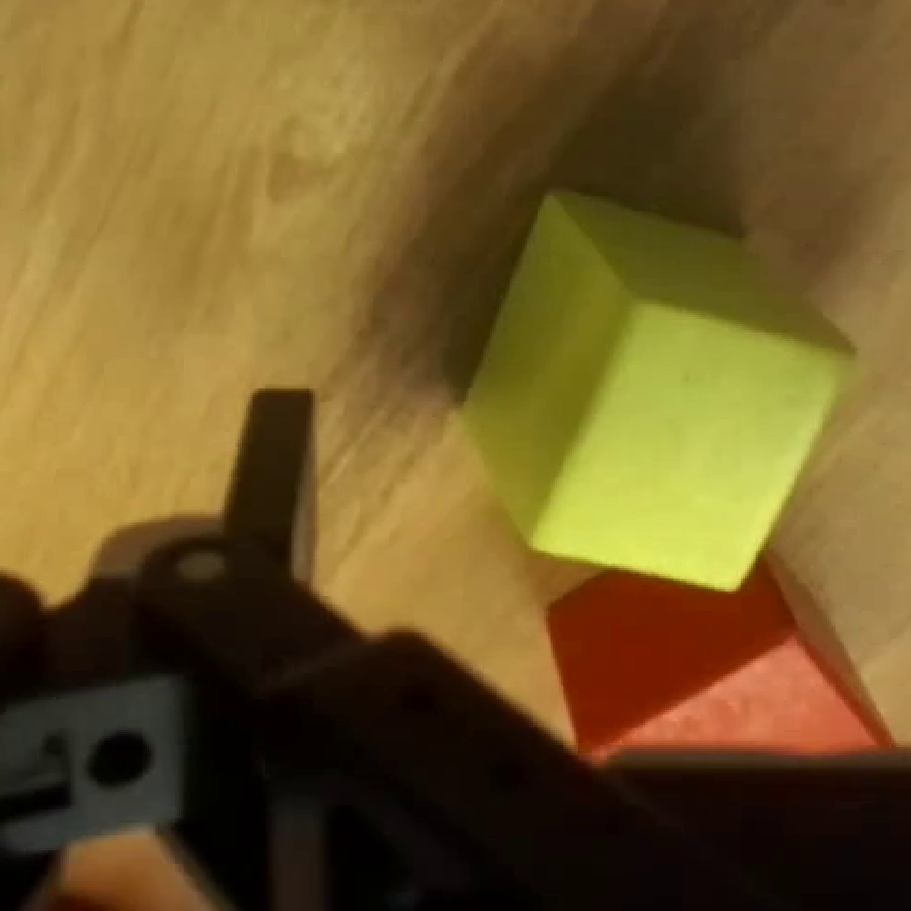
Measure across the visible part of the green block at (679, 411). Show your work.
True span ≈ 4.2 cm
Endpoints: (490, 339), (805, 459)
Span in pixels = sqrt((805 - 490)^2 + (459 - 339)^2) = 337 px
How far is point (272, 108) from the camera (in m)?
0.163
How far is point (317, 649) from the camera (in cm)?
10.4
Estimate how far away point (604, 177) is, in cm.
17.0
